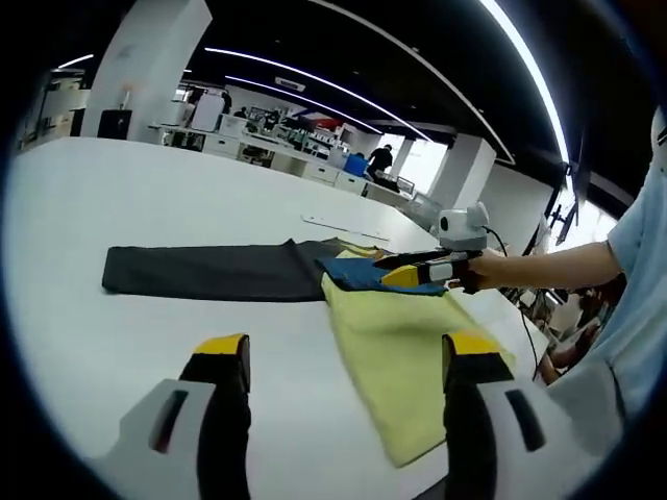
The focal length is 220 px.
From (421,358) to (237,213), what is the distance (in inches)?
17.34

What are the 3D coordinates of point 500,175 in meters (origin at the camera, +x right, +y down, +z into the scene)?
(3.795, -1.645, 4.159)

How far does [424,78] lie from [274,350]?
3967 millimetres

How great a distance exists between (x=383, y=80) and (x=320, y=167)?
2684 mm

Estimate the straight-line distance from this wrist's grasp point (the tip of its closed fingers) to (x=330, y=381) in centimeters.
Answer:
10.7

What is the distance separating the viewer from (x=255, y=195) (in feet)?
1.91

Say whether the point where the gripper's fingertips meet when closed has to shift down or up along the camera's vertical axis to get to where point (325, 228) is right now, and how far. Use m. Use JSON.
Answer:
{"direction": "up", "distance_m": 0.088}

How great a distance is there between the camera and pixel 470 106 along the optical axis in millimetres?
2646

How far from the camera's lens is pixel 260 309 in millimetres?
235

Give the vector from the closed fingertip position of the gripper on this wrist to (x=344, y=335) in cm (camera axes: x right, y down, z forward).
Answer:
(0.3, 6.0, 12.2)

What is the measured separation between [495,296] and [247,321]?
2.539 feet

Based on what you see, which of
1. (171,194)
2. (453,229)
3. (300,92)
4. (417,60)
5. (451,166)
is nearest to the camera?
(453,229)

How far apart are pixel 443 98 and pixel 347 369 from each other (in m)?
4.30

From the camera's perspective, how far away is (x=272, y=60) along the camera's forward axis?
333.1cm

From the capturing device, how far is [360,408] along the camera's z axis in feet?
0.54

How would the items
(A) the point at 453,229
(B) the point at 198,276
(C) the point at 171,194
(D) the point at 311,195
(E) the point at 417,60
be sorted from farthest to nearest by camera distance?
(E) the point at 417,60 → (D) the point at 311,195 → (C) the point at 171,194 → (A) the point at 453,229 → (B) the point at 198,276

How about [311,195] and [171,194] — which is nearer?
[171,194]

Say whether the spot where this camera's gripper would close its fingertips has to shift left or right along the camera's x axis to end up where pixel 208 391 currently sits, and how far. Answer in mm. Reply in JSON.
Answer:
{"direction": "left", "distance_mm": 46}

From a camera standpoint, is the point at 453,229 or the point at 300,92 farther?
the point at 300,92

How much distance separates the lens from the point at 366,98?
4.42 m

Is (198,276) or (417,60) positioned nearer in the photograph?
(198,276)

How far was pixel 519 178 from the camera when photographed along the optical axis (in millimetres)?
3722

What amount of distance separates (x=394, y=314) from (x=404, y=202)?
2994mm

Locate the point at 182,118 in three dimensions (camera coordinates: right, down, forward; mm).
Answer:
(-1710, -1325, 1563)

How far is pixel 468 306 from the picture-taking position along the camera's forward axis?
18.32 inches

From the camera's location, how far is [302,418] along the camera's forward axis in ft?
0.46

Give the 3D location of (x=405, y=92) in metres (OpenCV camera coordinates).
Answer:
(1.211, -2.976, 3.460)
